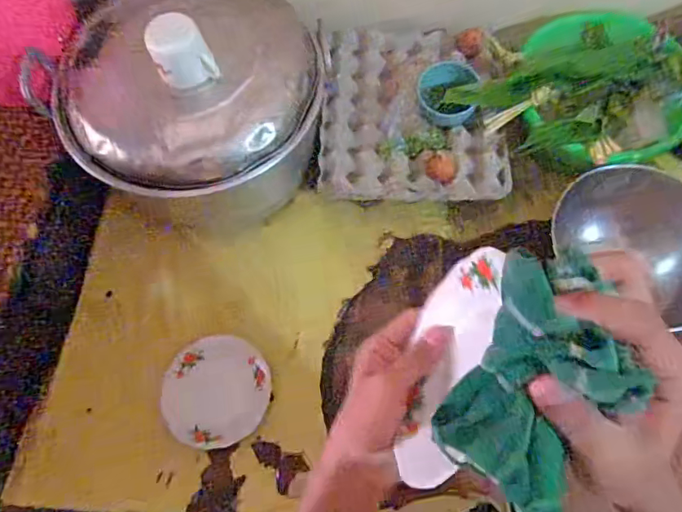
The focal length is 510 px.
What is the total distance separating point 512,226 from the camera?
0.86 meters

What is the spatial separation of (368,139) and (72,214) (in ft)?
1.69

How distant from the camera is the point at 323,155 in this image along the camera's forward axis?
0.84 metres

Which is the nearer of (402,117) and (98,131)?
(98,131)

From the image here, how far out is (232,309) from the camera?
845 millimetres

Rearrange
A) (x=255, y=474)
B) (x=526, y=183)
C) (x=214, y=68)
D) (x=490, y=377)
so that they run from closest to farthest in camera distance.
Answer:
(x=490, y=377) < (x=214, y=68) < (x=255, y=474) < (x=526, y=183)

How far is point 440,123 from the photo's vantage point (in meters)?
0.80

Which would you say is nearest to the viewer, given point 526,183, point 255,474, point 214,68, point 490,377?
point 490,377

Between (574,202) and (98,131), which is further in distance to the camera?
(574,202)

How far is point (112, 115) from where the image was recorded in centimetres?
68.0

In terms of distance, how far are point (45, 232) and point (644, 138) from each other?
0.95 meters

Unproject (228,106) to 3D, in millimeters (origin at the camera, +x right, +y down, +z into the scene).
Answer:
(-149, -199, 676)

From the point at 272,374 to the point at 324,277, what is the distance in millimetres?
176

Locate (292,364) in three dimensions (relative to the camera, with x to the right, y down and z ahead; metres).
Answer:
(-0.073, 0.166, 0.801)

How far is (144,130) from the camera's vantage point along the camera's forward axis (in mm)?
674

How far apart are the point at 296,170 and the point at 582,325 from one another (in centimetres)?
72.1

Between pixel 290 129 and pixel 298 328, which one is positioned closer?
pixel 290 129

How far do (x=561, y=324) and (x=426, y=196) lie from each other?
605 millimetres

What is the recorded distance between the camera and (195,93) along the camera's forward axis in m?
0.68

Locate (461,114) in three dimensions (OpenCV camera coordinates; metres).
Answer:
(0.190, -0.222, 0.789)

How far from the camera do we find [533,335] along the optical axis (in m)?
0.22

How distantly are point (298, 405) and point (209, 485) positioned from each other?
0.16 meters

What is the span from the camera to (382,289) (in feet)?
2.81
